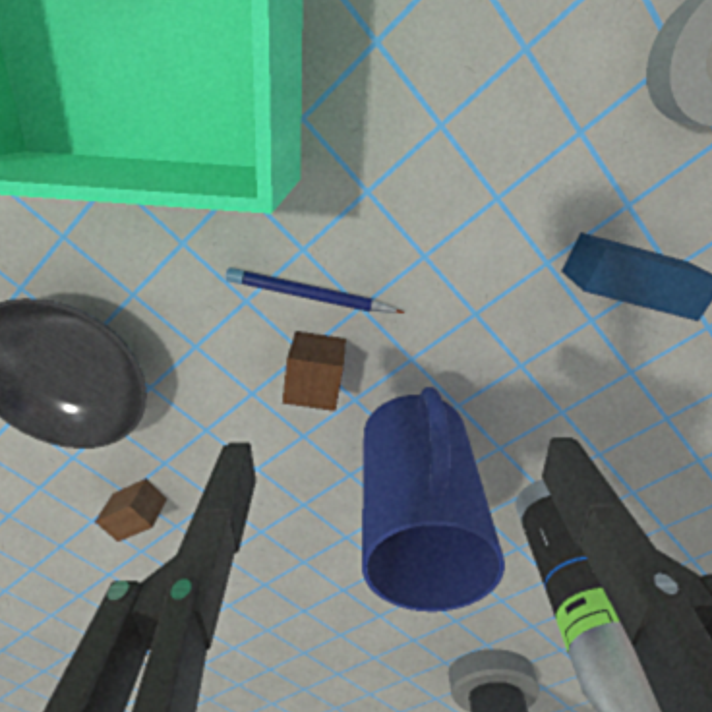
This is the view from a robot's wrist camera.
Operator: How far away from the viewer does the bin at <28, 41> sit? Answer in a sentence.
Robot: I'd estimate 7.6 inches.
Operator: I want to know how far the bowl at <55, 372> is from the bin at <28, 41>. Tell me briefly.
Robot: Approximately 8.2 inches.
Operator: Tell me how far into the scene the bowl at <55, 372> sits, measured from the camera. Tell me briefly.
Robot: Looks like 12.1 inches.
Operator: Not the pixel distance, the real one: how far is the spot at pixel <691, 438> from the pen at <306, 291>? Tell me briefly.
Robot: About 11.9 inches apart.
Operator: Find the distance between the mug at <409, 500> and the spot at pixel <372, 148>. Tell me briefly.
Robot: Approximately 7.6 inches.
